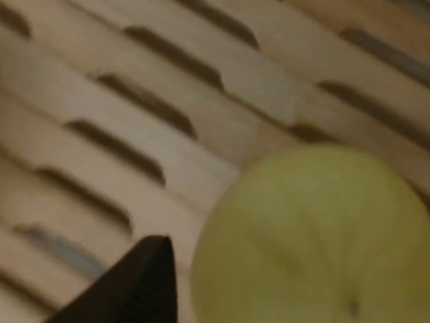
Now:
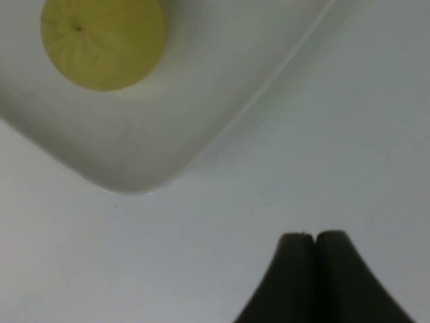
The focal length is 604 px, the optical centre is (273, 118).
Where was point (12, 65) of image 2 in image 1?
out of view
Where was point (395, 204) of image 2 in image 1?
out of view
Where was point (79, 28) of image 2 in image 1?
out of view
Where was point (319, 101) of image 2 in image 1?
out of view
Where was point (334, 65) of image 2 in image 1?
out of view
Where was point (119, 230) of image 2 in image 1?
out of view
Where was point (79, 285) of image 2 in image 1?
out of view
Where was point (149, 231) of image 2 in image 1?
out of view
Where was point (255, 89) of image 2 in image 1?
out of view
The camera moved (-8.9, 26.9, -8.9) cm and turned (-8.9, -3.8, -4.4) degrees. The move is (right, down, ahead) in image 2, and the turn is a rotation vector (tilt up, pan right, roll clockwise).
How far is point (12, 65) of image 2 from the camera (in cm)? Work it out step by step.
In image 1: out of view, so can't triangulate
Estimated depth ≈ 31.2 cm
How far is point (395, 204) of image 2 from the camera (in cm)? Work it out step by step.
In image 1: out of view, so can't triangulate
Estimated depth ≈ 29.8 cm
